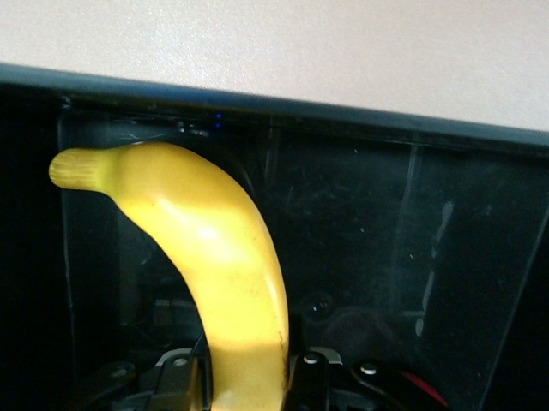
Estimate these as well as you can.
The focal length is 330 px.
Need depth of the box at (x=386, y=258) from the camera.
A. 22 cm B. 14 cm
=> A.
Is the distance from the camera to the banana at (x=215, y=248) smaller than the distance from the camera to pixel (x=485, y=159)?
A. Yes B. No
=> A.
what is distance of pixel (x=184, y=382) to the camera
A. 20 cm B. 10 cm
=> B.
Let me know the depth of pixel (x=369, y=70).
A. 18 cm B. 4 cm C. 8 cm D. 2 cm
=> A.
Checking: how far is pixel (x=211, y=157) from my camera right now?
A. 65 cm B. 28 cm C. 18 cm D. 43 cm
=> C.
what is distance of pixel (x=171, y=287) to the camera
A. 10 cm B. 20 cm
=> B.
